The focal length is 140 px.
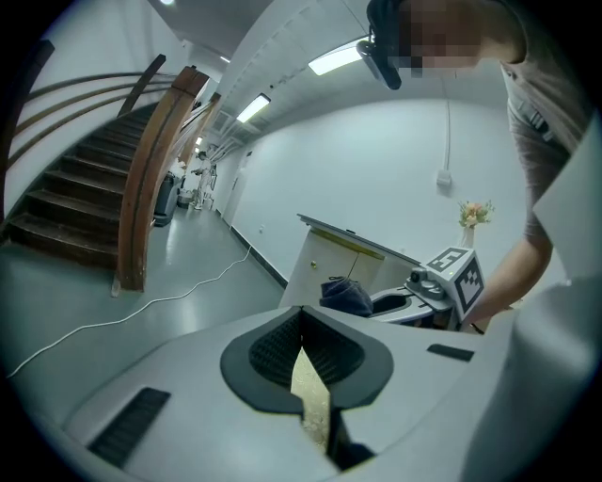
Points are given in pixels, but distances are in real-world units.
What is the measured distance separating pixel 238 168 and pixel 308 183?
9.240 feet

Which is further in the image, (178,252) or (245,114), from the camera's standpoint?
(245,114)

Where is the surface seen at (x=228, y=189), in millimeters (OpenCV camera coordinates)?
(-2013, -1369, 3581)

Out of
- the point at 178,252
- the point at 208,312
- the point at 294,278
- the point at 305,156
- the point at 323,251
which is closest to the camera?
the point at 323,251

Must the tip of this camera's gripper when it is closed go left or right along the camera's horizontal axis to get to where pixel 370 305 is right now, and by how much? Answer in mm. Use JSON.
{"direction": "right", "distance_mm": 85}

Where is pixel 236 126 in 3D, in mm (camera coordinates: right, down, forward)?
(-1588, -2787, 2805)

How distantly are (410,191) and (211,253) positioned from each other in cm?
195.7

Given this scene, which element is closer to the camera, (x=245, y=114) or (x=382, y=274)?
(x=382, y=274)

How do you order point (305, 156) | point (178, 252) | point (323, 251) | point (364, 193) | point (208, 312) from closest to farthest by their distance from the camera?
point (323, 251) < point (208, 312) < point (364, 193) < point (178, 252) < point (305, 156)

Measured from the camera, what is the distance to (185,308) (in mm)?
672

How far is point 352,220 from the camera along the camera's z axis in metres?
1.06

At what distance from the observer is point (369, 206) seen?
98.5 cm

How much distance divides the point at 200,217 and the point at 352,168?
2.97 metres

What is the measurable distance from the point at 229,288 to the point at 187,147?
2.40 metres

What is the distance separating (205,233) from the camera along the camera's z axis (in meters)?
1.94

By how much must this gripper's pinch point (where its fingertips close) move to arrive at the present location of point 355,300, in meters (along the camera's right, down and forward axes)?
(0.059, 0.023, 0.053)

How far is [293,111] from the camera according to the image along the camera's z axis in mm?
2082

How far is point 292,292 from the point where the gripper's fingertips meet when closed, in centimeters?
57.3

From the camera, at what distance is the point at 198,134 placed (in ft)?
5.70

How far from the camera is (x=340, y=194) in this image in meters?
1.17

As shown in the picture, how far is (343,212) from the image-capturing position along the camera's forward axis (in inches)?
44.22

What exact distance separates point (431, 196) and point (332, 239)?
78.2 centimetres

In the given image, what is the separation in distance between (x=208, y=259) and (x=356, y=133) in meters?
1.96

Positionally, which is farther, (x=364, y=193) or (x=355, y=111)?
(x=355, y=111)

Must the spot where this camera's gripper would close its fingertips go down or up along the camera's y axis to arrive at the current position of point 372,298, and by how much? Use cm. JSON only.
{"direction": "down", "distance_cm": 4.9}

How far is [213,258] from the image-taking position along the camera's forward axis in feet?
4.58

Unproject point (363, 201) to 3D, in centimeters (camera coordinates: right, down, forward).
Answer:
(48.1, -28.5, 102.2)
